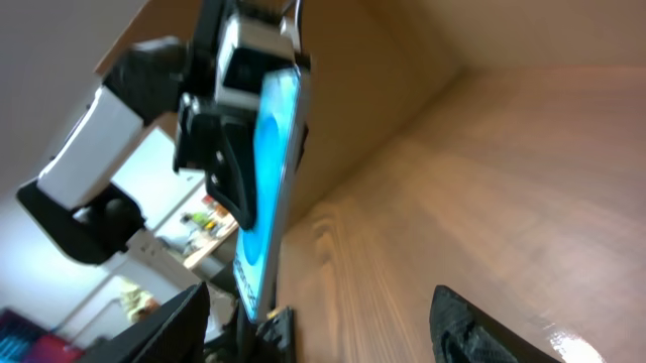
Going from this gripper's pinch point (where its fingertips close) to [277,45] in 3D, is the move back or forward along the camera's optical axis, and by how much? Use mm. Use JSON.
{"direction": "forward", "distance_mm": 113}

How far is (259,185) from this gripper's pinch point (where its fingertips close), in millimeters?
115

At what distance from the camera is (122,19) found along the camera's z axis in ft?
6.809

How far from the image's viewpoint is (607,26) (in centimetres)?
49.3

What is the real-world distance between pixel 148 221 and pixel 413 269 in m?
2.646

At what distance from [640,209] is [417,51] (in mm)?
721

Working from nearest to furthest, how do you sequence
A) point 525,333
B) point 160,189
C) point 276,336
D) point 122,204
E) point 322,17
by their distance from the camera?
point 525,333
point 122,204
point 276,336
point 322,17
point 160,189

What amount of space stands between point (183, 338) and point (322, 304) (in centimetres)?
61.2

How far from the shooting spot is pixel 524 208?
0.456 meters

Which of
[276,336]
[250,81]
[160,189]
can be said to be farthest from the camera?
[160,189]

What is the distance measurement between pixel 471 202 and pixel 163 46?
1.614 feet

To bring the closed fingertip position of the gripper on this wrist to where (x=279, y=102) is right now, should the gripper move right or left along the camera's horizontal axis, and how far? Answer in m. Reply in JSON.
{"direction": "left", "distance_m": 0.022}

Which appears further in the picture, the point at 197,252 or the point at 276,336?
the point at 197,252

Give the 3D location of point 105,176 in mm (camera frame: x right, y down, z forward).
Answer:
(-246, -4, 373)

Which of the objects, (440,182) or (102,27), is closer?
(440,182)

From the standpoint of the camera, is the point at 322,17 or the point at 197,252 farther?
the point at 197,252

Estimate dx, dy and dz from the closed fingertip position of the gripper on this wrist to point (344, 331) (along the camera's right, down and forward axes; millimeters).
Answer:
(42, 219, 454)

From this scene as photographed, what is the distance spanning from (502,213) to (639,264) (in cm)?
17.3

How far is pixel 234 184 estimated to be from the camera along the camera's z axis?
23.4cm

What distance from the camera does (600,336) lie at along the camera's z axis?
29.7 centimetres

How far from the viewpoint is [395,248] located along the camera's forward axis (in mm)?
604

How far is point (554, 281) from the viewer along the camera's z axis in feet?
1.176

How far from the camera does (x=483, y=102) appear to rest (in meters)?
0.734

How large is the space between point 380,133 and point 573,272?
711mm

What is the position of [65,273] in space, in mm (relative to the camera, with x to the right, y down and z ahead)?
(-2117, 775, 2691)

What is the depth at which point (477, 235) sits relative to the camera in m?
0.483

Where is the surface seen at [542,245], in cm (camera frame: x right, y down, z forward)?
(27.4, 8.0, 39.8)
